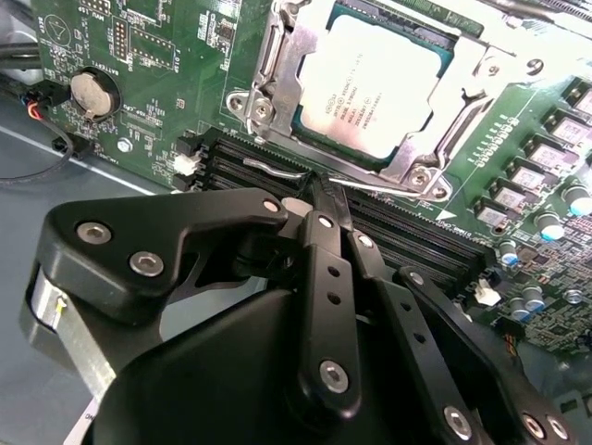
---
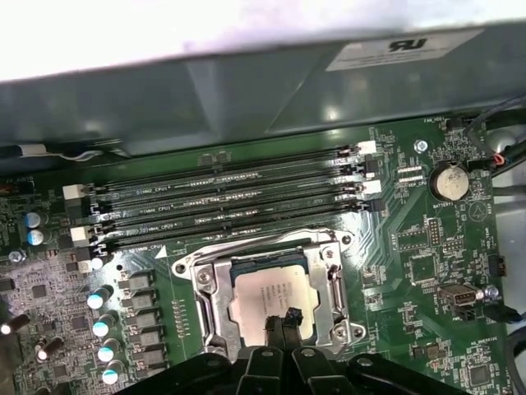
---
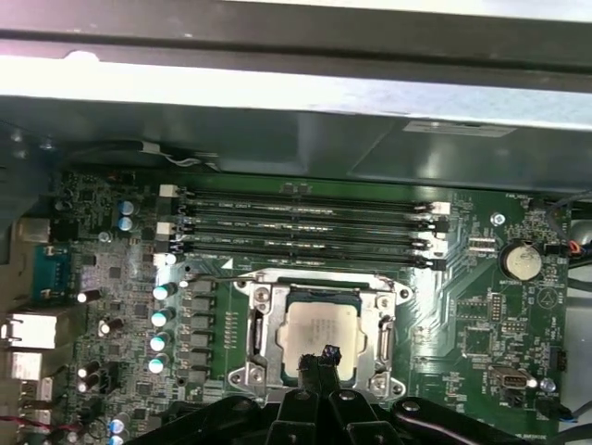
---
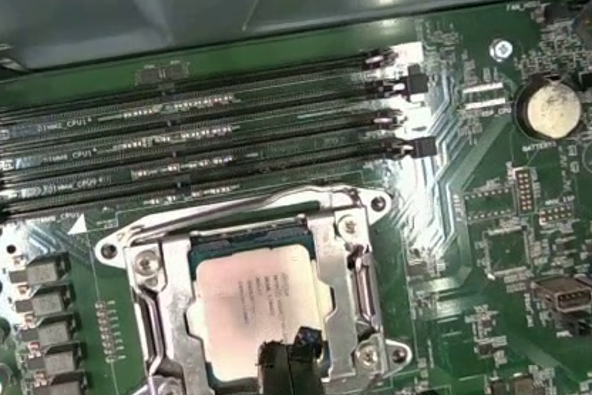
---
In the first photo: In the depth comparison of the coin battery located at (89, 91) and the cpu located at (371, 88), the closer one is the cpu.
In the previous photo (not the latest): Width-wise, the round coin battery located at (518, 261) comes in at 2.4 cm.
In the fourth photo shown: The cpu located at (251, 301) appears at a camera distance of 19.1 cm.
